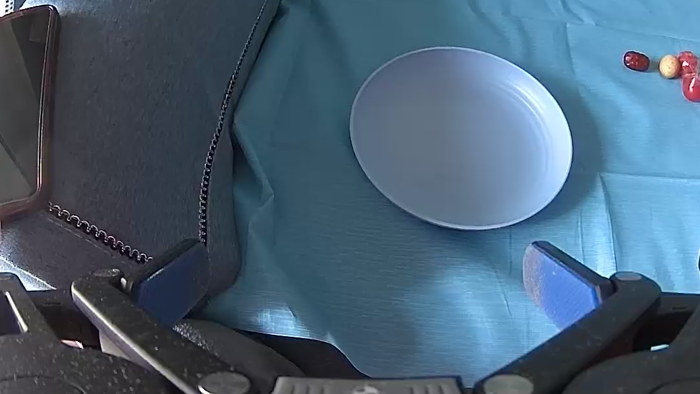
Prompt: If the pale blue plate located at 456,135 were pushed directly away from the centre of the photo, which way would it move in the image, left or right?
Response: Right

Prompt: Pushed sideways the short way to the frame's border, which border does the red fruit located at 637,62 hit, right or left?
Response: Right

